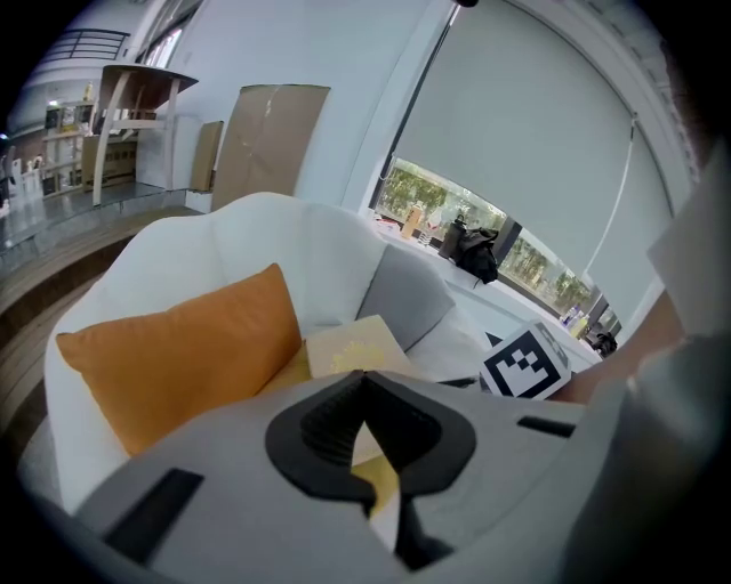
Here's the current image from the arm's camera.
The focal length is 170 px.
the spot at pixel (388, 157) range from camera: 32.6in
camera range to the spot at pixel (276, 160): 27.4in
closer to camera (the spot at pixel (505, 276) vs the spot at pixel (304, 258)): the spot at pixel (304, 258)
distance between the spot at pixel (479, 327) and the spot at pixel (505, 276): 39.7in
depth to the spot at pixel (479, 327): 16.1in
